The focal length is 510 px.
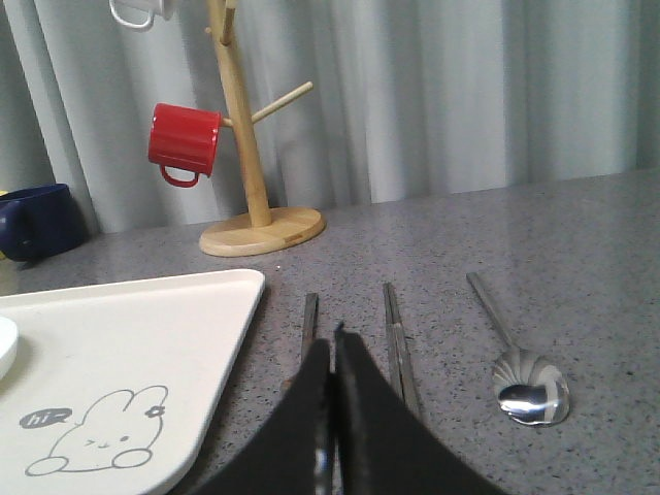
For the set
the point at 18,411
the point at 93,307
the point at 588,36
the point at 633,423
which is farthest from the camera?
the point at 588,36

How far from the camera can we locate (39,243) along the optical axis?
637 mm

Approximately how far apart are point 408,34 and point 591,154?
0.276m

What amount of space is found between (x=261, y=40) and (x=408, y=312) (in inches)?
16.34

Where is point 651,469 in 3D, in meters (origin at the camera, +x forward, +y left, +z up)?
(0.216, -0.137, -0.099)

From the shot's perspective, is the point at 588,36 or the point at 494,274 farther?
the point at 588,36

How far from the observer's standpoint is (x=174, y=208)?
71.8 centimetres

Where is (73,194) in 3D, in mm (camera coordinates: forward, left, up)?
(715, 353, 58)

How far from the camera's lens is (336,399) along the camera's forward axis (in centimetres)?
9.1

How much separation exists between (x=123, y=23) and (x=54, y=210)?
264 millimetres

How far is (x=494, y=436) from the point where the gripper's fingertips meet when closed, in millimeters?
166

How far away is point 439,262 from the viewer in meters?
0.459

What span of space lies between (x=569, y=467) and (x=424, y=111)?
50.7 centimetres

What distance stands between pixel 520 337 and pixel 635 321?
7.4cm

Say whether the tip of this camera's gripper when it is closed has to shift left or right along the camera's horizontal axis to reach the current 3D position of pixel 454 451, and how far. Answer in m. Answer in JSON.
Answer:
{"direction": "right", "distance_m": 0.057}

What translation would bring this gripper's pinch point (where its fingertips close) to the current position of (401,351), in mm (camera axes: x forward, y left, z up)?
(211, -45, -42)

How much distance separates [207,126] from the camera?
0.540m

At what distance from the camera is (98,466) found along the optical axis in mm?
264

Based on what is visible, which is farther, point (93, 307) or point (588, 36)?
point (588, 36)

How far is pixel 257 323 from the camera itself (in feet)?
1.294

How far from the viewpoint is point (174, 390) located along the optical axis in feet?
1.053

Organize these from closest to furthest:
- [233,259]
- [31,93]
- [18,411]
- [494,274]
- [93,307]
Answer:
[18,411] → [494,274] → [93,307] → [233,259] → [31,93]

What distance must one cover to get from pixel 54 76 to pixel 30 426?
0.516 meters

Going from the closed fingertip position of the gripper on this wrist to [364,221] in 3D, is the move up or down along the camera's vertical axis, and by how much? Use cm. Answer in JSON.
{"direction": "up", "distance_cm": 4.9}

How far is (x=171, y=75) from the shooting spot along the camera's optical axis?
64.5 centimetres

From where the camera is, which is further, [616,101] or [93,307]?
[616,101]

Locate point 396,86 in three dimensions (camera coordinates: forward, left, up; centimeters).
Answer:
(63.5, -8.7, 18.6)
